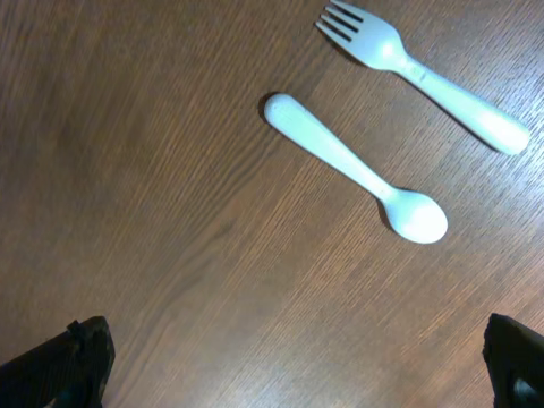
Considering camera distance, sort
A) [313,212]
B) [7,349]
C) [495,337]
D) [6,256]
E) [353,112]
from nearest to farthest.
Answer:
[495,337] < [353,112] < [313,212] < [6,256] < [7,349]

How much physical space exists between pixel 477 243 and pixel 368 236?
0.271 feet

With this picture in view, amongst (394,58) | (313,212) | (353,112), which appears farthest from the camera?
(313,212)

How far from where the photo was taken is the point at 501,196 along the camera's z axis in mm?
255

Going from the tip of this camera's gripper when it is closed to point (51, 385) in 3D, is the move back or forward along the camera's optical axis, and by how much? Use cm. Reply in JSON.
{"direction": "back", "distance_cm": 1.7}

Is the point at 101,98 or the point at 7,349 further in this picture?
the point at 7,349

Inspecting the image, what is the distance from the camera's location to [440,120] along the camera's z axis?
240 millimetres

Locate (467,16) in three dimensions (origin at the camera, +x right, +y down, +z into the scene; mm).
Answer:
(120, -115, 218)

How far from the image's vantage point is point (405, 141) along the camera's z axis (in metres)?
0.246

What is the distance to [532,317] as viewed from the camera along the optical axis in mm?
289

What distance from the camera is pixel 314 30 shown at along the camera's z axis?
226mm

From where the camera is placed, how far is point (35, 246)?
0.956ft

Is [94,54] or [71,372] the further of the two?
[94,54]

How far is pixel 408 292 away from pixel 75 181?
0.265 metres

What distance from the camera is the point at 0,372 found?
0.232 ft

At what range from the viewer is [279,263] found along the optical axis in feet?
0.933

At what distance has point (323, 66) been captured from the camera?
0.233 metres

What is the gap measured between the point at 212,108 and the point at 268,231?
0.317ft

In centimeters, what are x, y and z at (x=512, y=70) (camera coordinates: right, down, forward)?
(15.5, -8.5, 22.6)

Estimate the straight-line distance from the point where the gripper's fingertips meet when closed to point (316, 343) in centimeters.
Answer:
23.3

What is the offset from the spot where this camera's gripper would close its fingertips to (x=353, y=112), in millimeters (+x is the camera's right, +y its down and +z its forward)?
(50, -95, 147)

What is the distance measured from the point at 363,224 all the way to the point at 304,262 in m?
0.053

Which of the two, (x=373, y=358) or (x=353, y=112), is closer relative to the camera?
(x=353, y=112)

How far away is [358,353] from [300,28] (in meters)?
0.257

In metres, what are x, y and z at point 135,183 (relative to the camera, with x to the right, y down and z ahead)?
(-0.098, -0.015, 0.268)

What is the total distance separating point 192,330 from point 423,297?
19.2cm

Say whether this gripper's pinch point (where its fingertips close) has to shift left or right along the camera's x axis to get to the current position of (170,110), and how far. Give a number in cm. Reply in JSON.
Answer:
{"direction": "left", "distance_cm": 7.2}
